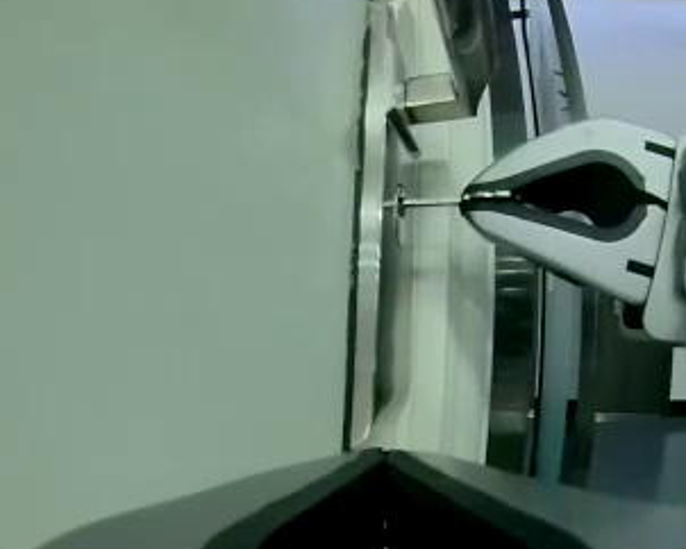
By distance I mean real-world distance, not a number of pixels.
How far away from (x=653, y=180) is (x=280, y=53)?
183 millimetres

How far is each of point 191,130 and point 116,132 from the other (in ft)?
0.07

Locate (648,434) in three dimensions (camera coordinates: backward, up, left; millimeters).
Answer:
(-1845, -1211, -2246)

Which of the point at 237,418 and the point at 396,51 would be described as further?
the point at 396,51

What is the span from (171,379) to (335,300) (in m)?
0.09

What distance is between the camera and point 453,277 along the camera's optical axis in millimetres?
242

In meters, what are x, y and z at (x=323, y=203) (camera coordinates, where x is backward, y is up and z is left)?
(-0.148, 0.031, 0.009)

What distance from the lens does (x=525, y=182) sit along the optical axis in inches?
6.26

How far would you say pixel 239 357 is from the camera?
10.3 cm

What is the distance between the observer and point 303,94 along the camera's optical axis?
131 mm

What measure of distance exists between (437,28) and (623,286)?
267 millimetres

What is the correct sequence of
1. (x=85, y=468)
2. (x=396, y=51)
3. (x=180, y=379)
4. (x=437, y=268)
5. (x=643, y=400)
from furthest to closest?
(x=643, y=400) → (x=437, y=268) → (x=396, y=51) → (x=180, y=379) → (x=85, y=468)

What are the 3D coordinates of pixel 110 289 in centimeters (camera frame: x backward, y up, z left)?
(-6.9, -0.3, 5.1)

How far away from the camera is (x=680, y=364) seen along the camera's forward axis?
2.10 metres

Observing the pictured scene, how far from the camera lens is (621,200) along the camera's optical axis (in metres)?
0.15

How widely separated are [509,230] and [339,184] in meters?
0.09

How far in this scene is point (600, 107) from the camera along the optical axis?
102.60 inches

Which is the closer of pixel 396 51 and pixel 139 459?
pixel 139 459

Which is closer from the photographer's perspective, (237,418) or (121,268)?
(121,268)

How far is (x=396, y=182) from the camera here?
19.1cm

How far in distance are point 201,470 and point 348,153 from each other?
14.8 centimetres

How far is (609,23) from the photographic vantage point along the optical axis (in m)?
2.56

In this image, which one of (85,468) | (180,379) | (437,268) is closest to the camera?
(85,468)
